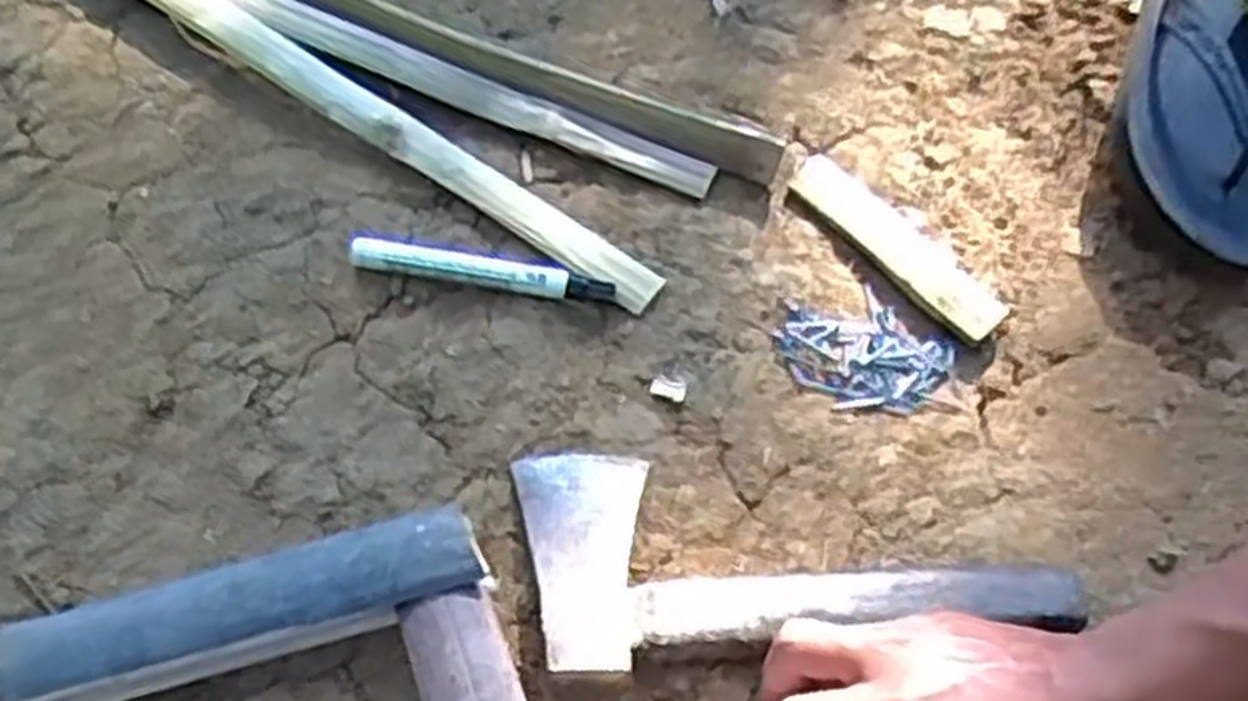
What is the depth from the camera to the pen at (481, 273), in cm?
62.0
